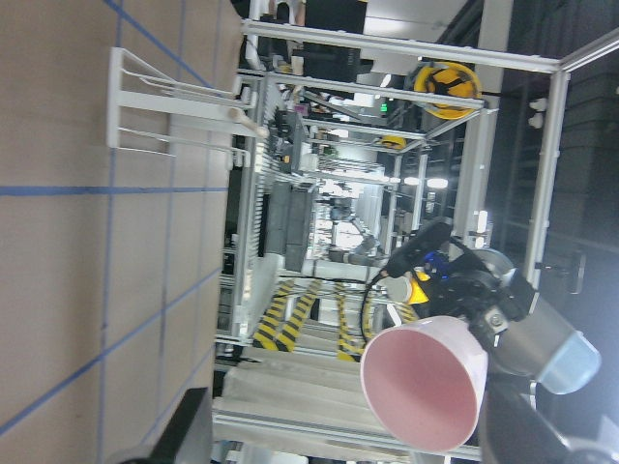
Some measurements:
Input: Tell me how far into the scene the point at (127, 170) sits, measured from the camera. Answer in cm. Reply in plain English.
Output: The point at (127, 170) has a depth from the camera of 67.1 cm.
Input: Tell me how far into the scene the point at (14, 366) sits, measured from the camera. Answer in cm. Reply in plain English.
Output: The point at (14, 366) has a depth from the camera of 46.4 cm.
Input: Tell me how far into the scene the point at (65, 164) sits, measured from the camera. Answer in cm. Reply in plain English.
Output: The point at (65, 164) has a depth from the camera of 51.2 cm.
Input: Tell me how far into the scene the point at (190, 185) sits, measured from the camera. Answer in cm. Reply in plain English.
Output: The point at (190, 185) has a depth from the camera of 97.5 cm.
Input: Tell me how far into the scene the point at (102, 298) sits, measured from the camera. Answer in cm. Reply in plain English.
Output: The point at (102, 298) has a depth from the camera of 63.9 cm.
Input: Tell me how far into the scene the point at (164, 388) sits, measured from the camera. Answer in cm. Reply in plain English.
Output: The point at (164, 388) has a depth from the camera of 97.5 cm.
